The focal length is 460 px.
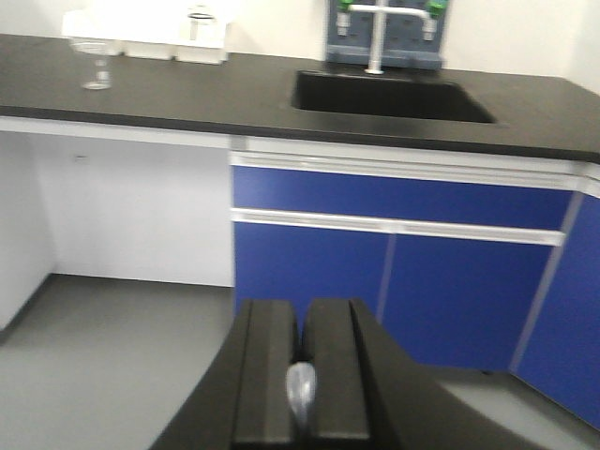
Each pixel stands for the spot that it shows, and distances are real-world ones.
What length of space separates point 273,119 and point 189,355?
0.767 meters

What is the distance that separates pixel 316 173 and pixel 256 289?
0.362 m

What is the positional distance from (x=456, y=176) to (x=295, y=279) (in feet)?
1.533

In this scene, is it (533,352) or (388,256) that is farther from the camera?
(533,352)

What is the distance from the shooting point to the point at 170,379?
1.292 m

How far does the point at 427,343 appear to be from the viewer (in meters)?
1.267

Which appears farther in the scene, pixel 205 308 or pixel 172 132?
pixel 205 308

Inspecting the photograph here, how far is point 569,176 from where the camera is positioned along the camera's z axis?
3.392ft

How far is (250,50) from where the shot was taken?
5.400ft

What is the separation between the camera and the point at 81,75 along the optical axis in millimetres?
1234

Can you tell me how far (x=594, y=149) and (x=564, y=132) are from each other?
0.100 m

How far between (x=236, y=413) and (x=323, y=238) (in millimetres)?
1059

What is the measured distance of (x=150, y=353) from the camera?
1.373 meters

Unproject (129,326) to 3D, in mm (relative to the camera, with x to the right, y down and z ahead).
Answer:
(-534, 370, 1473)

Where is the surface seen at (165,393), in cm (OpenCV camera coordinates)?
(-35.7, 49.3, 125.0)

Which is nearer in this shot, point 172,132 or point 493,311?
point 172,132

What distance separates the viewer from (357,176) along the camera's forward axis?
1054 millimetres

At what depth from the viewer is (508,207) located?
1.075 metres

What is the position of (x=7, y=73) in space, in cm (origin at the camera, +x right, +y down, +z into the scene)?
(-75.2, -35.4, 120.4)

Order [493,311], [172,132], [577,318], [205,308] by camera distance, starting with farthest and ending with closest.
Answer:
[205,308] > [493,311] > [577,318] > [172,132]

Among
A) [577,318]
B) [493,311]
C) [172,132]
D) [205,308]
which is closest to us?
[172,132]

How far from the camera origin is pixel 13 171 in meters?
1.351

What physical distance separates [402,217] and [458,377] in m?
0.587
